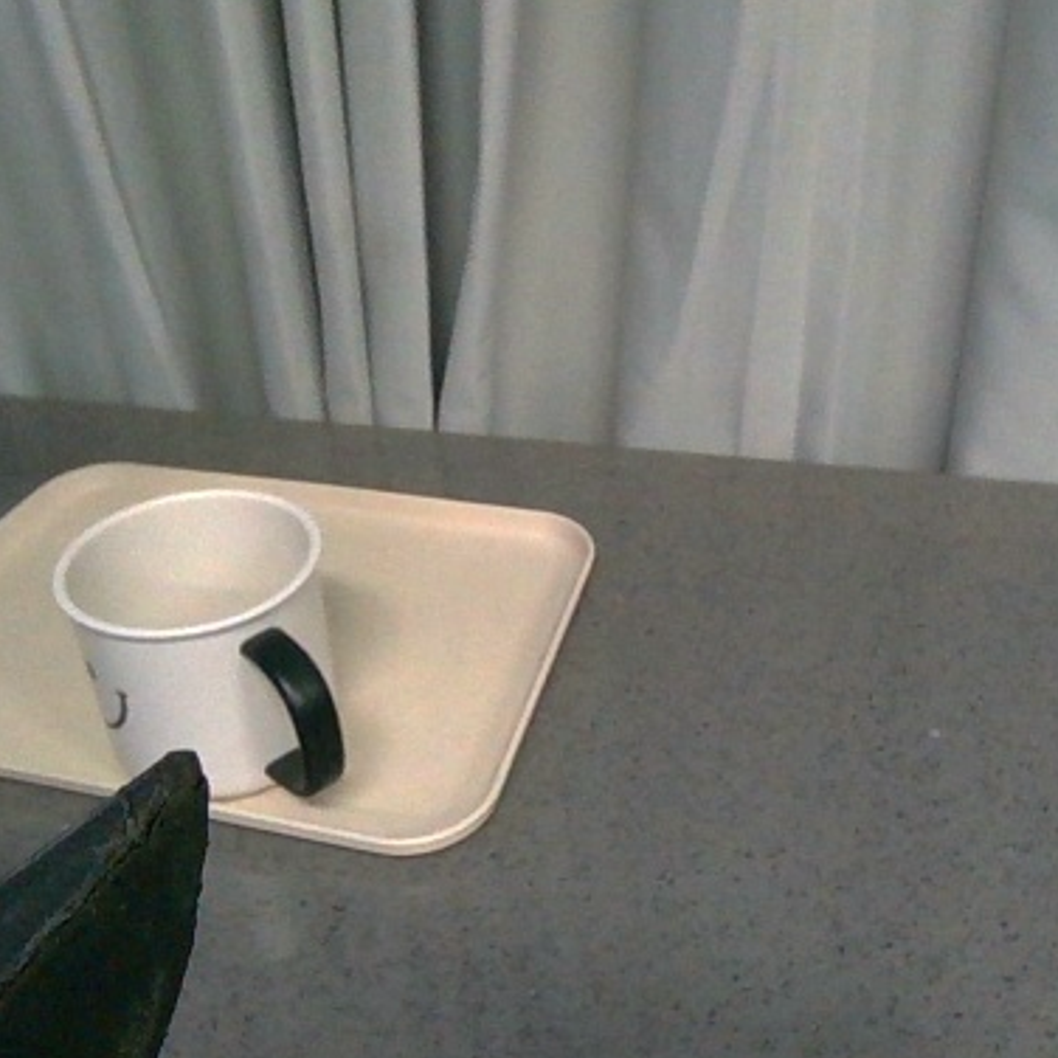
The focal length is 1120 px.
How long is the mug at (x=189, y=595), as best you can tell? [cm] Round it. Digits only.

12

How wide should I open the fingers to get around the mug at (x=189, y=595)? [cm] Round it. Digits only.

8

